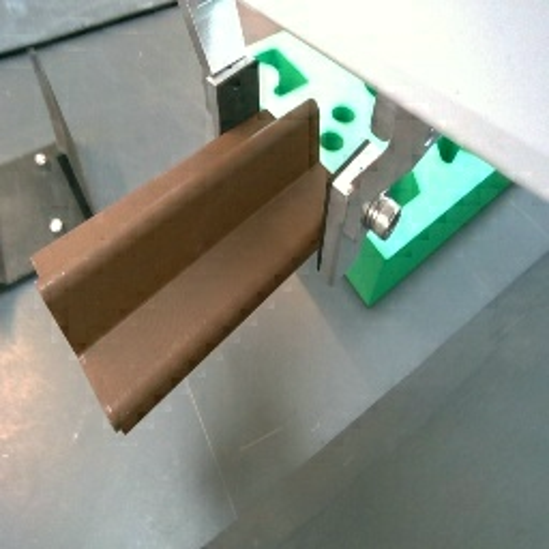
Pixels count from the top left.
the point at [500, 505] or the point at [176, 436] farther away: the point at [176, 436]
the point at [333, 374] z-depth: 246 mm
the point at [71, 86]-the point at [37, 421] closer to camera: the point at [37, 421]
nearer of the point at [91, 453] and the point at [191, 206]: the point at [191, 206]
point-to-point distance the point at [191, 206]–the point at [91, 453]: 173 mm
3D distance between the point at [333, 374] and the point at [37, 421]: 208 mm
